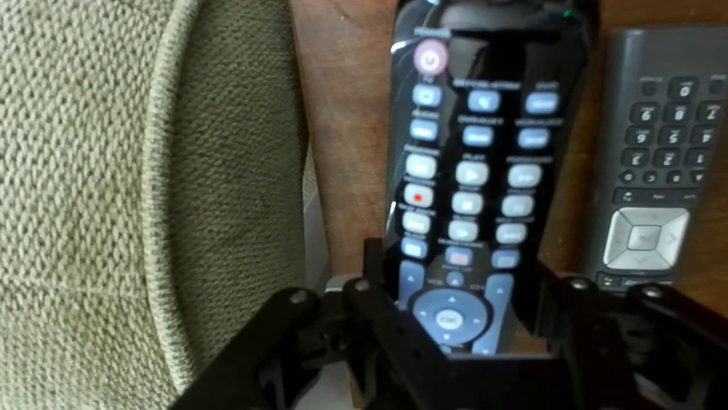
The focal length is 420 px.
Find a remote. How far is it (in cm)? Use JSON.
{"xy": [491, 56], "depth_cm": 10.5}
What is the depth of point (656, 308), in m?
0.111
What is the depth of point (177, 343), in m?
0.145
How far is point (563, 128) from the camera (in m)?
0.114
